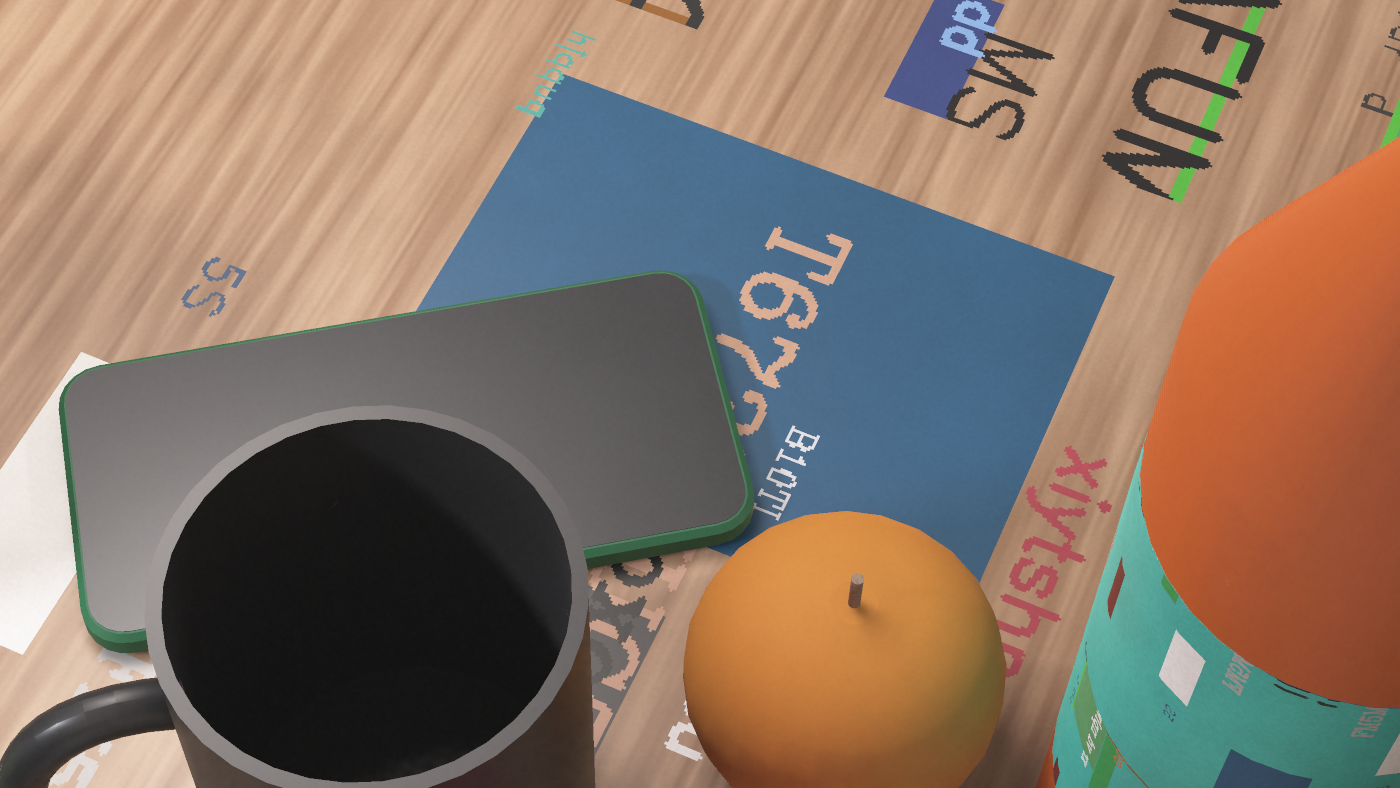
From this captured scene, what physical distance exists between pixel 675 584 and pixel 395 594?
0.074 meters

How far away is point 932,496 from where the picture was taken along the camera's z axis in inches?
24.13

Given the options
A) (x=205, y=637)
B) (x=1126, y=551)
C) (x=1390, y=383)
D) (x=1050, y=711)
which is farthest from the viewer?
(x=1050, y=711)

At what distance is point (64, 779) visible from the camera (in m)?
0.572

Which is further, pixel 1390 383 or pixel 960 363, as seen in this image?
pixel 960 363

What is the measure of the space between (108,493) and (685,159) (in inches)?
6.54

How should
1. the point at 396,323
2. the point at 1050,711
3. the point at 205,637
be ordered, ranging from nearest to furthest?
1. the point at 205,637
2. the point at 1050,711
3. the point at 396,323

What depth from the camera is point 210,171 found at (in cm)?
65.8

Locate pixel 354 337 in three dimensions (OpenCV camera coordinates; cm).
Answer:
(-8.1, -1.3, 62.3)

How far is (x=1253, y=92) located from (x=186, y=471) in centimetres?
28.6

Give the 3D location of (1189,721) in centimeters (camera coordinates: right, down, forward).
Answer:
(8.4, 5.6, 45.2)

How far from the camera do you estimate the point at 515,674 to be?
570 millimetres

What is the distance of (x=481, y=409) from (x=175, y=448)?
0.070 metres

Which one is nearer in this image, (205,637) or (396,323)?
(205,637)

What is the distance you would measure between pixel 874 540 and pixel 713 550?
0.073 m

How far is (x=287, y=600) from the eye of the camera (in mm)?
538

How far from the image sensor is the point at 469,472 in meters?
0.503

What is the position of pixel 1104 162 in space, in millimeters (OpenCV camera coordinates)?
(102, -58, 665)

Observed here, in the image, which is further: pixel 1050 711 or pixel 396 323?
pixel 396 323

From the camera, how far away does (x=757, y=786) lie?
536mm

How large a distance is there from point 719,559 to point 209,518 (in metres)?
0.148

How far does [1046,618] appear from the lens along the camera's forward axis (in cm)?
59.7

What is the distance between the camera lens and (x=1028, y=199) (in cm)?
65.9
